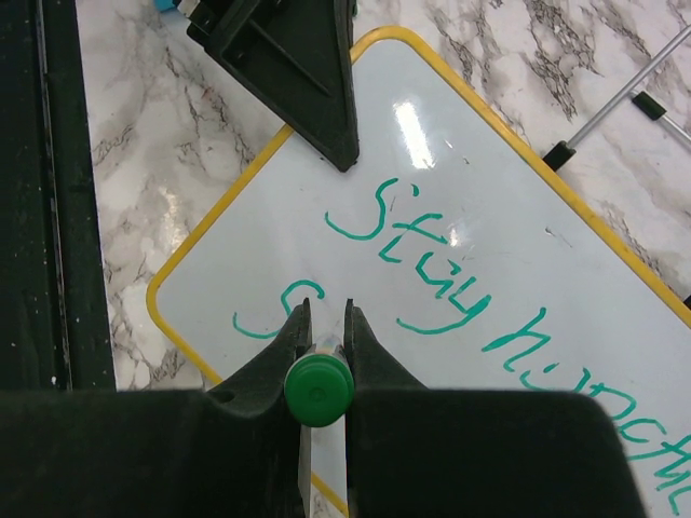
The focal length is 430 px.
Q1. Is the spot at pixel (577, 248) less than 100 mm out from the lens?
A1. No

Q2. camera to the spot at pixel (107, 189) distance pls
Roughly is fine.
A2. 305 mm

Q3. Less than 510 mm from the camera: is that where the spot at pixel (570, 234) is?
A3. Yes

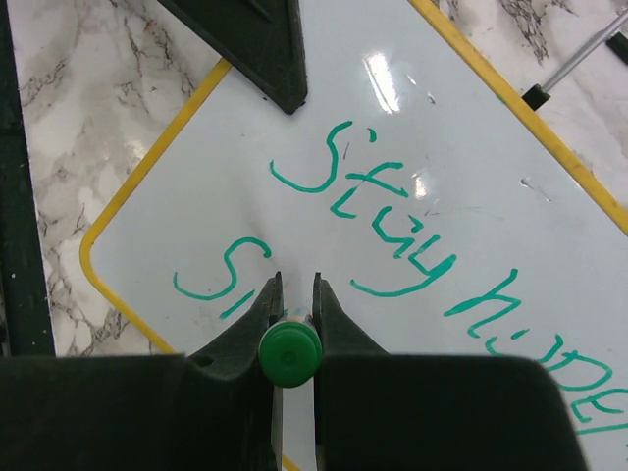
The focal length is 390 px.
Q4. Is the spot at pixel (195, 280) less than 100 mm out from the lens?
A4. No

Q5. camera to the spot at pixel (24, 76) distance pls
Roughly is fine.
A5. 258 mm

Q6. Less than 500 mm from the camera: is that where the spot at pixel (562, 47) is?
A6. Yes

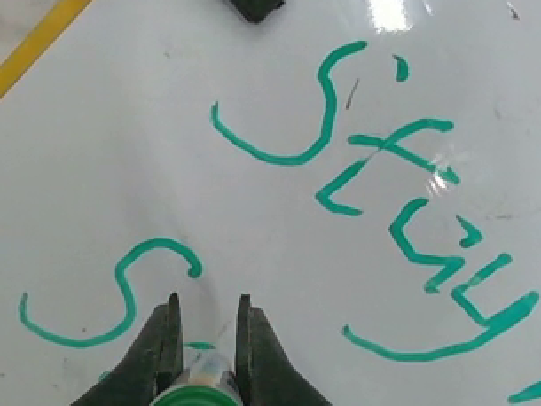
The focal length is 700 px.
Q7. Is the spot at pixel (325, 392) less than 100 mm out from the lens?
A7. No

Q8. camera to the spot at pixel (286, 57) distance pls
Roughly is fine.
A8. 180 mm

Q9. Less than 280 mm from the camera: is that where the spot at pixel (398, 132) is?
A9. Yes

